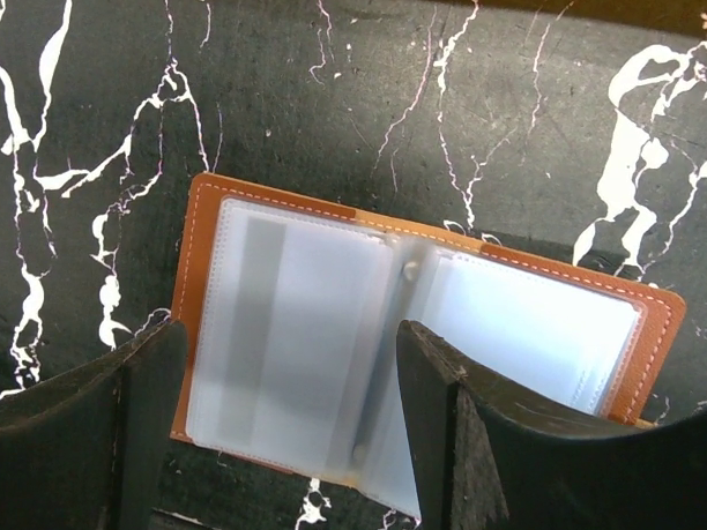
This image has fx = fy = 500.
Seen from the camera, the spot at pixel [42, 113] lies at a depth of 17.3 cm.
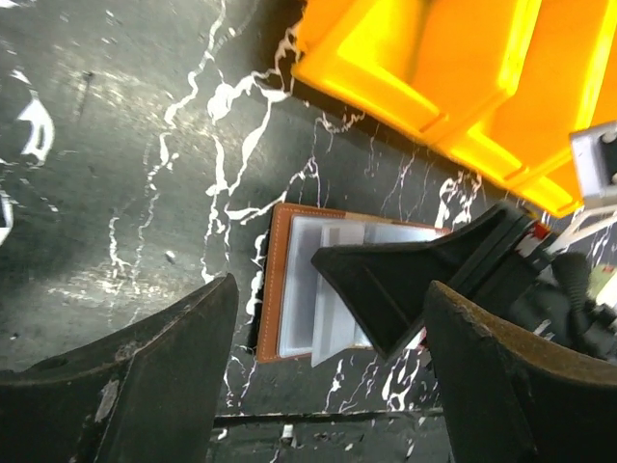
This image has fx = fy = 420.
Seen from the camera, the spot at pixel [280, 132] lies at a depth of 26.0 cm.
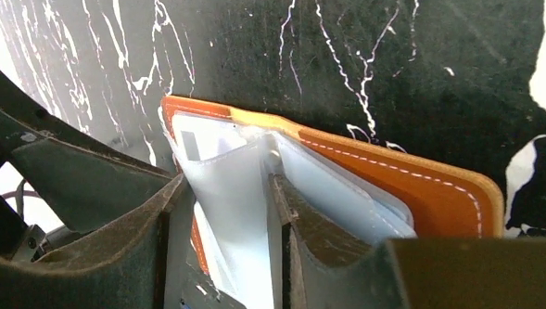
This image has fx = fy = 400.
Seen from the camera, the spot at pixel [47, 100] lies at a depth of 42.1 cm.
